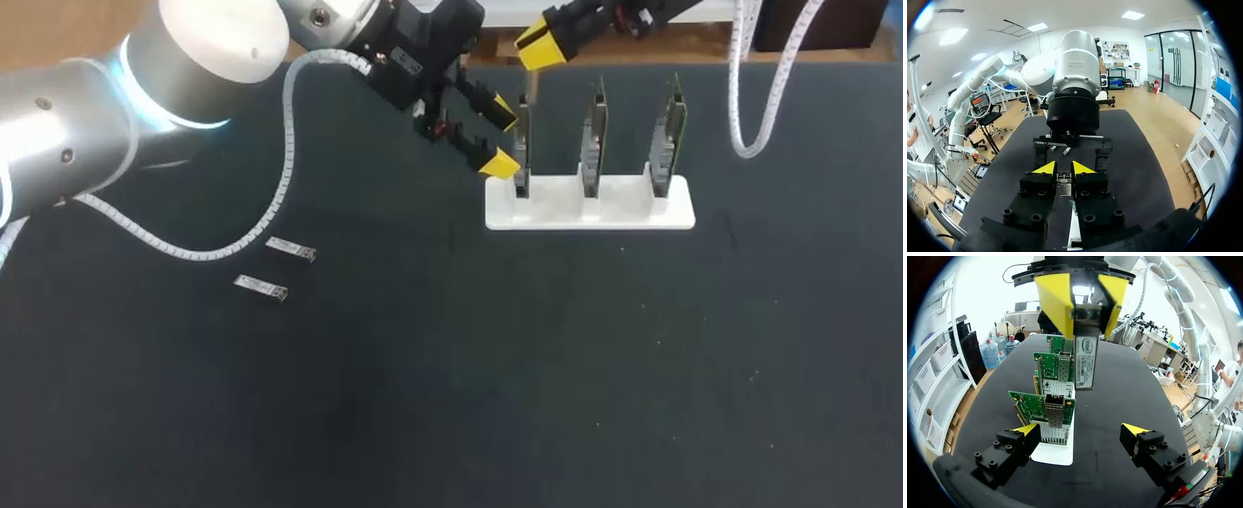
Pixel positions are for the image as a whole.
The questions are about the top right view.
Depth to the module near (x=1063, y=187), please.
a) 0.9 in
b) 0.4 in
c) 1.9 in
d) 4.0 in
d
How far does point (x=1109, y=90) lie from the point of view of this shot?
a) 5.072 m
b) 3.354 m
b
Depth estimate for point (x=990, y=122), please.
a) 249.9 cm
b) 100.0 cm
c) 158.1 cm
c
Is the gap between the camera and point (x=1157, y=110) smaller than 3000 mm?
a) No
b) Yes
b
